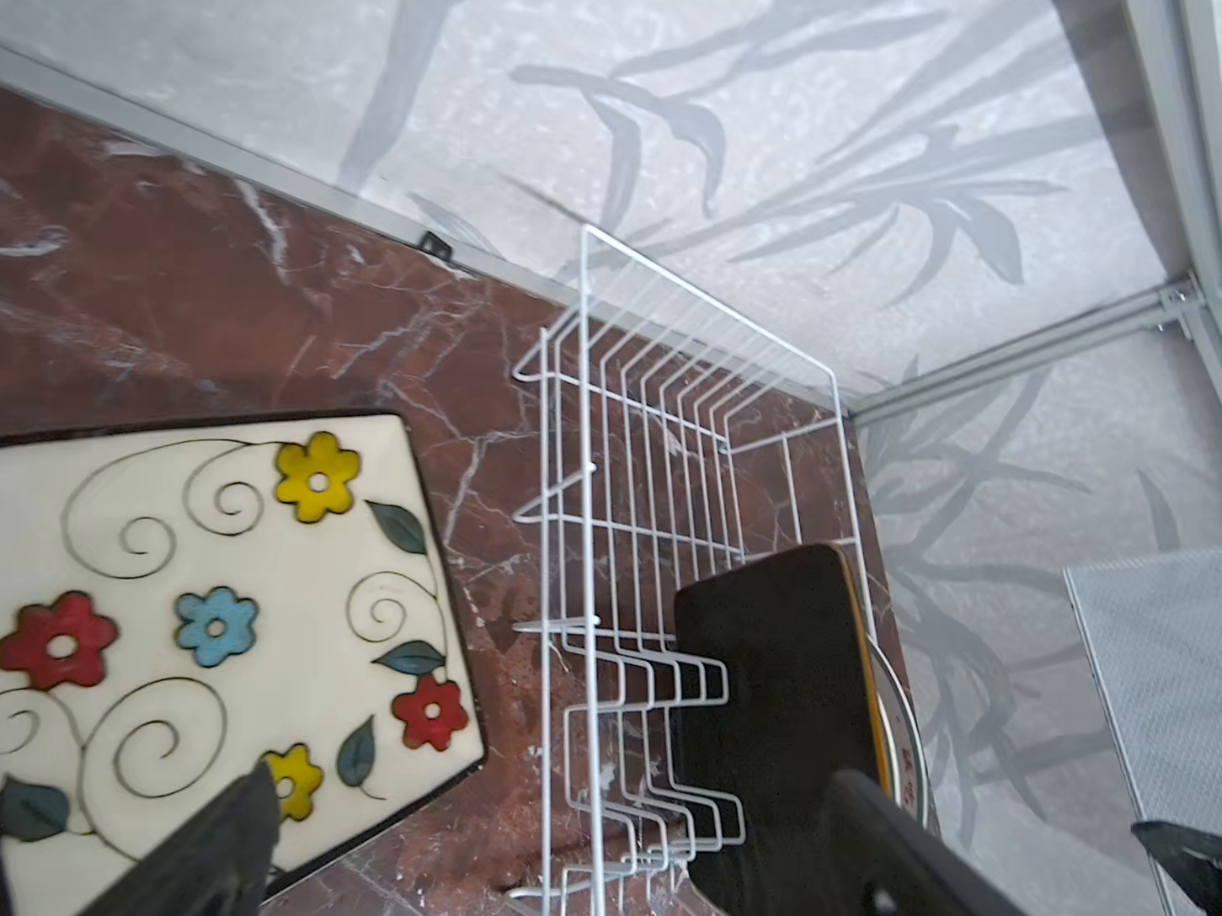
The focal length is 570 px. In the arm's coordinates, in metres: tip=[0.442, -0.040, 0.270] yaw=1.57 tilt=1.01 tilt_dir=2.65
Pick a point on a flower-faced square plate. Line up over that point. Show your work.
Flower-faced square plate: at (199, 625)
Where the gripper would land: (241, 756)
Offset right in the image ≈ -0.029 m
Offset up in the image ≈ 0.055 m
Image right, in the arm's axes = (cos(yaw), sin(yaw)) = (cos(1.57), sin(1.57)) = (0.001, 1.000)
Image up, in the arm's axes = (-sin(yaw), cos(yaw)) = (-1.000, 0.001)
Move = offset right · image right + offset up · image up = -0.029 · (0.001, 1.000) + 0.055 · (-1.000, 0.001) = (-0.055, -0.029) m
Goal = tip + move = (0.442, -0.040) + (-0.055, -0.029) = (0.387, -0.069) m
Length of the move = √((-0.055)² + (-0.029)²) = 0.062 m
Already lined up (within 0.02 m)? 0.062 ≥ 0.02, so no
